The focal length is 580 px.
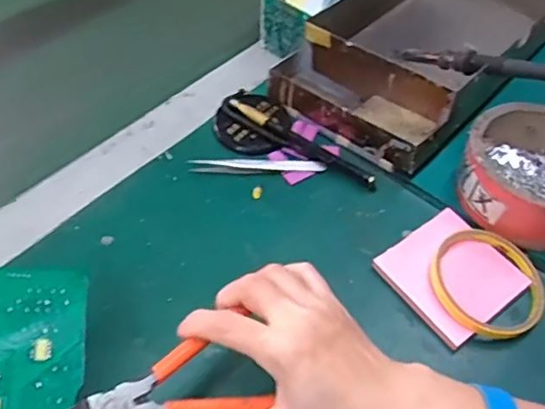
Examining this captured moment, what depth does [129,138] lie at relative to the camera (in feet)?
1.70

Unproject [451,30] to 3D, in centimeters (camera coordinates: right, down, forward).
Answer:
(21.3, -20.8, 66.7)

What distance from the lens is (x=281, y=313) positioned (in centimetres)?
31.1

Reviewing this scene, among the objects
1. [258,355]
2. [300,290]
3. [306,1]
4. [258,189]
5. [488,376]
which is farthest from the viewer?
[306,1]

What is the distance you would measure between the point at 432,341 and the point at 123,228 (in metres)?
0.24

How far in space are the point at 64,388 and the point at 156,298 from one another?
126 millimetres

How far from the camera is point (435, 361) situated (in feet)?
1.28

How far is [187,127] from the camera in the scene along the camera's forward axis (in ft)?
1.70

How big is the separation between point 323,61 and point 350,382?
321 millimetres

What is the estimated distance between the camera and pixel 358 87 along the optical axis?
52.2 cm

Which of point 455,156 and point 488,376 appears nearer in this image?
point 488,376

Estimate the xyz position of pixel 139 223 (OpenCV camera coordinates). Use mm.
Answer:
(-102, 15, 458)

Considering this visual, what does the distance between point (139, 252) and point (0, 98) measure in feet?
1.03

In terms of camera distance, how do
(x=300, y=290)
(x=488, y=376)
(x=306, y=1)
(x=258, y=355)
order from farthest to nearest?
(x=306, y=1) → (x=488, y=376) → (x=300, y=290) → (x=258, y=355)

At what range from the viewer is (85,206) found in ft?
1.54

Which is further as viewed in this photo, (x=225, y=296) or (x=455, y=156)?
(x=455, y=156)

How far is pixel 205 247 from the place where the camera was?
44.4cm

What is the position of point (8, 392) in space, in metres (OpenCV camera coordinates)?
(-0.124, 0.088, 0.287)

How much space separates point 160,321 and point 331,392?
15.6 centimetres

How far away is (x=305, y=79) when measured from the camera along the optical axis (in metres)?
0.55

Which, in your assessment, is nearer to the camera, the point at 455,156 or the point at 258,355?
the point at 258,355

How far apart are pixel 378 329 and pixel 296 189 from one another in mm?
136

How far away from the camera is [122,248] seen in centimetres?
44.2
